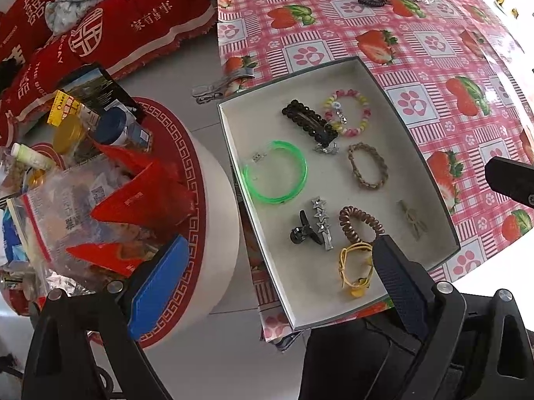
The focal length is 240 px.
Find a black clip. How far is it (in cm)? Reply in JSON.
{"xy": [300, 233], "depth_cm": 25.3}
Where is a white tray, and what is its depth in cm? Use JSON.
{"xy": [304, 271], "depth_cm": 25.6}
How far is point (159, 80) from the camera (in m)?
1.071
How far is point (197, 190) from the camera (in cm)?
52.3
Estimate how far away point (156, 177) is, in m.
0.355
